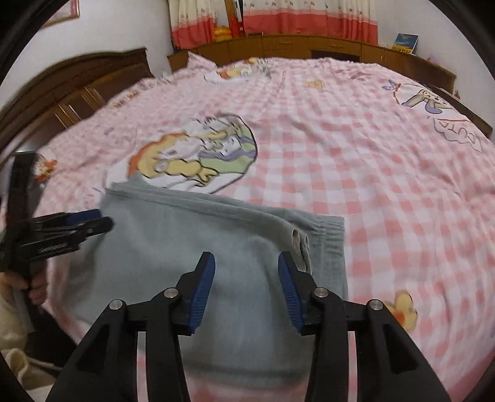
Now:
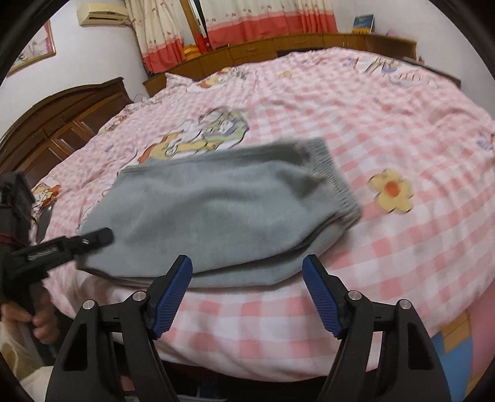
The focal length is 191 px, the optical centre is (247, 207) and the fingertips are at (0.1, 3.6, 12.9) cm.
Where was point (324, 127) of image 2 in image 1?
[347, 186]
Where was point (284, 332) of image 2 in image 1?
out of view
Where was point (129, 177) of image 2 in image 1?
[113, 201]
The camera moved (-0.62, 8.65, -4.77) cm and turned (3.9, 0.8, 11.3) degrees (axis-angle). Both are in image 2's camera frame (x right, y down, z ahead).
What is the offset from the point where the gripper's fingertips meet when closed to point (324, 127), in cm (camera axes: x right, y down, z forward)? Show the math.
Same point in image 1: (347, 186)
Lens distortion: too large to triangulate
Estimated depth ~ 24.9 cm
Right of the camera ~ 11.4 cm
Down from the camera ~ -11.9 cm
From the fingertips = (right, down, depth) - fingertips = (11.4, -11.9, 24.9) - (0.1, 3.6, 12.9) = (11.3, -15.5, 12.0) cm
If I closed now, would that point be between the fingertips? no
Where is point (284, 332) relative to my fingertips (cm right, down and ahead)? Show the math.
Same point in image 1: out of view, so can't triangulate
Estimated depth ~ 10.9 cm
Right of the camera ~ 2.6 cm
Down from the camera ~ 8.5 cm
From the fingertips = (right, down, depth) - fingertips = (2.6, 8.5, 10.9) - (0.1, 3.6, 12.9) = (2.5, 4.9, -2.0) cm
If I closed now, would that point be between the fingertips? no
